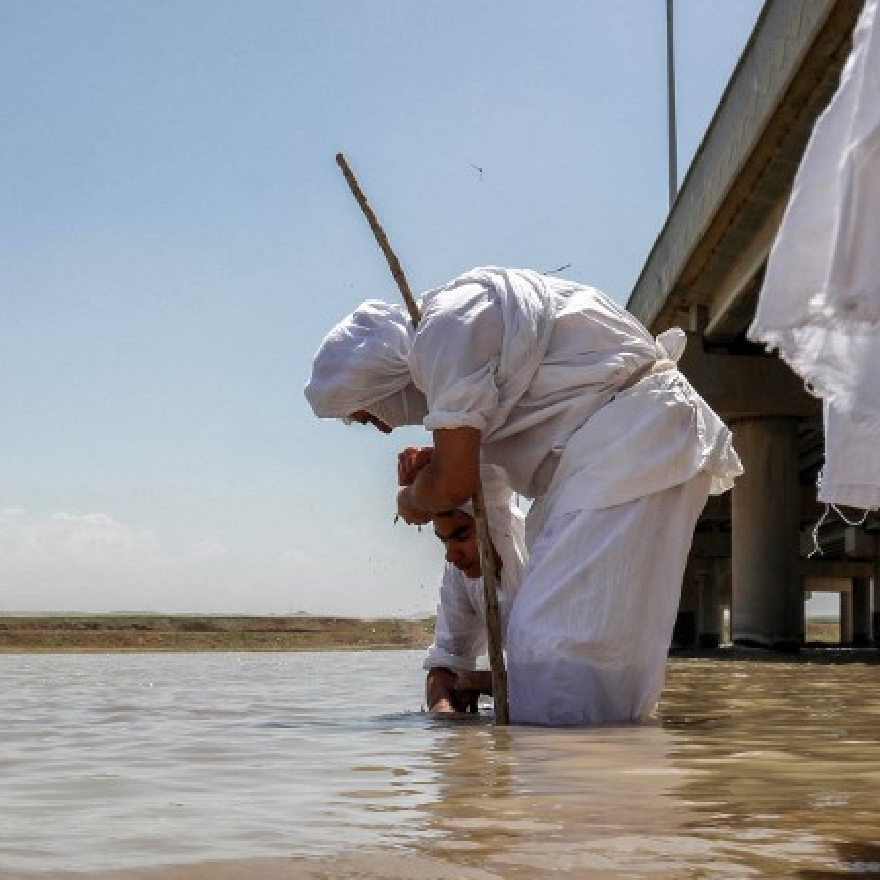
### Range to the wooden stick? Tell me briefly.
Close to 488 centimetres.

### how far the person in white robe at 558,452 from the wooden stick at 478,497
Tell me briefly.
Estimated: 20 centimetres.

